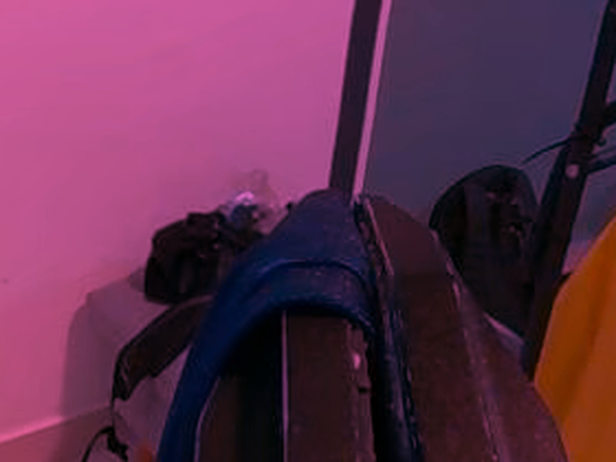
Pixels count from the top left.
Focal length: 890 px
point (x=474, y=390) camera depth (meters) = 0.075
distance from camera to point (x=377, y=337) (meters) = 0.078
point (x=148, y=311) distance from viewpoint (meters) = 1.281
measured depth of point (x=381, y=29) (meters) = 1.488
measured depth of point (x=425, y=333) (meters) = 0.078
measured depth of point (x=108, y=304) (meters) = 1.313
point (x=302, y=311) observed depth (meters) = 0.078
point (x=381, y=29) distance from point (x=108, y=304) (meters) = 0.639
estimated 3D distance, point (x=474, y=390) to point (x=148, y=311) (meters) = 1.234
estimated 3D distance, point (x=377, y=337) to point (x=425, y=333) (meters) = 0.004
